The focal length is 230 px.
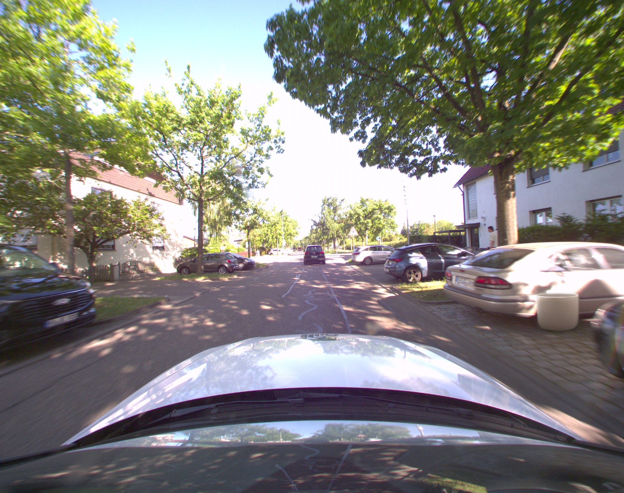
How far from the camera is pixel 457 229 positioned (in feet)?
74.7

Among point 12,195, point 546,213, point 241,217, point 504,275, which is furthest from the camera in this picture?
point 241,217

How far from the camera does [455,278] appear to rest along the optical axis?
4935 millimetres

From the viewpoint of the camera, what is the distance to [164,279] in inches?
508

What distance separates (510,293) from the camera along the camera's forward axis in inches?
154

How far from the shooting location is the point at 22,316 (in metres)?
3.69

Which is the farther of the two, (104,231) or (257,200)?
(257,200)

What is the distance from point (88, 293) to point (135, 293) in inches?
198

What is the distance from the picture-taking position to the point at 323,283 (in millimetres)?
9570

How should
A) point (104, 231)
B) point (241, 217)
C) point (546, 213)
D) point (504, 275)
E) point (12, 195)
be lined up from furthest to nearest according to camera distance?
point (241, 217) → point (546, 213) → point (104, 231) → point (12, 195) → point (504, 275)

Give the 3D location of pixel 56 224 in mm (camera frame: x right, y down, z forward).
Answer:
(-12029, -958, 10794)

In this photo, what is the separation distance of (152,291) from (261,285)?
4364 mm

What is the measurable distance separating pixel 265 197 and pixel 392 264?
656 inches

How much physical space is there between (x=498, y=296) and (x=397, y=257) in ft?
16.9

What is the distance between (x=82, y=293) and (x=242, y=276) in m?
9.70

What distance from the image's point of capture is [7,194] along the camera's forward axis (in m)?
8.17

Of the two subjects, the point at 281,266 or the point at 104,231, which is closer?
the point at 104,231

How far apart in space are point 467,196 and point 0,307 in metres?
26.4

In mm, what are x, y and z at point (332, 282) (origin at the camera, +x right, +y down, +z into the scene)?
(663, 1557, 9912)

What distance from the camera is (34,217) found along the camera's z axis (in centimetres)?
1175

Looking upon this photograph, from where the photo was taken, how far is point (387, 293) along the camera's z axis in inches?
293

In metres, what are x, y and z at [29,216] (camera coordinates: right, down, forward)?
(-15.52, -1.52, 12.65)

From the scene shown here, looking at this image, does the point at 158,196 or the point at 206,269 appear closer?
the point at 206,269
